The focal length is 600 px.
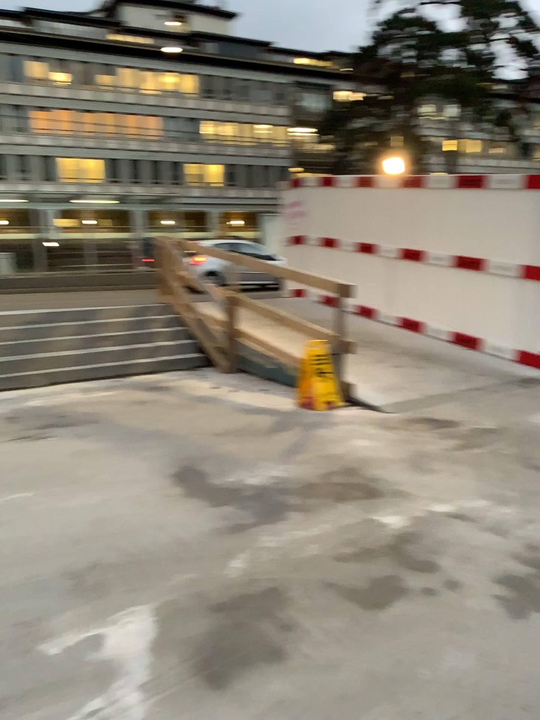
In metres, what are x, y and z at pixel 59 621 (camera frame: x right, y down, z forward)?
(-0.84, 1.08, 2.39)

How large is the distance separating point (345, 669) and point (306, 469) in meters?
1.86

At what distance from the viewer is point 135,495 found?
11.7 feet

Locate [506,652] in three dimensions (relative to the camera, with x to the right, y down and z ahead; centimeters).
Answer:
(86, 109, 216)

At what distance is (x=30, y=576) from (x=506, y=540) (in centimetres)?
229

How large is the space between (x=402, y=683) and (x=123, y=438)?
3004 mm

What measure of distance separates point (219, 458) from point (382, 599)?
187 centimetres

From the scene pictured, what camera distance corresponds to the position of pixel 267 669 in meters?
2.10

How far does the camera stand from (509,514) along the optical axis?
3256 millimetres

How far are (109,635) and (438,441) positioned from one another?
2.85 meters

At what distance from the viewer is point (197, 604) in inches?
97.8

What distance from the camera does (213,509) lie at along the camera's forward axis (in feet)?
11.0

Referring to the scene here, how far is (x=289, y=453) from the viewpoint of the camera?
4223mm

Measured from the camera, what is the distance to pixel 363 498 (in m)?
3.47

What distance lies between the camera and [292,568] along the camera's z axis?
108 inches

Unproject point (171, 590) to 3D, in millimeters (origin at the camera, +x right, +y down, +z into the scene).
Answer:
(-422, 1034, 2590)

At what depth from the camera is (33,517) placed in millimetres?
3285
